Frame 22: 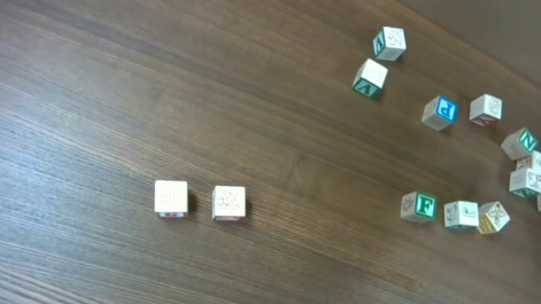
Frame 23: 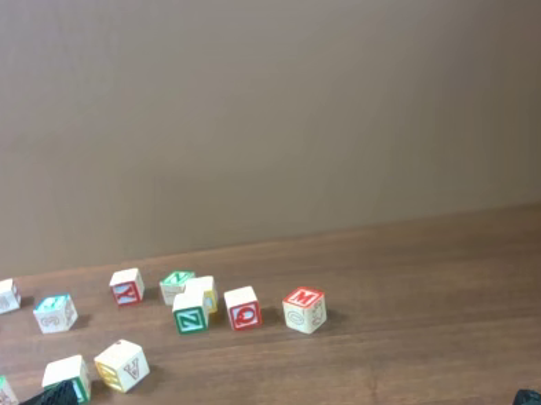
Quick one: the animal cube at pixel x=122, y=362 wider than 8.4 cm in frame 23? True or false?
False
